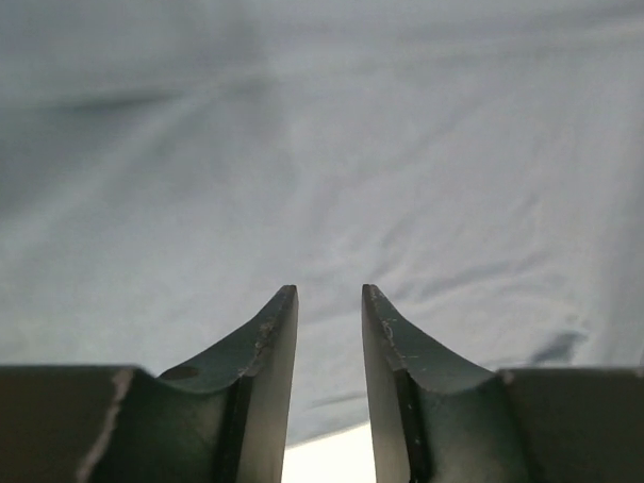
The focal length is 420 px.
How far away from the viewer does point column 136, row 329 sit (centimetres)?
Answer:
21.4
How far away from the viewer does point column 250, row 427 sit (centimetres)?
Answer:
6.2
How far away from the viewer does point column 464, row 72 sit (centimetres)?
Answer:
21.2
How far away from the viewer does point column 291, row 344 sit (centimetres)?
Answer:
12.3
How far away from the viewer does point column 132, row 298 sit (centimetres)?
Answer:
20.6
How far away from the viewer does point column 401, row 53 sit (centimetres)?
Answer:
19.5
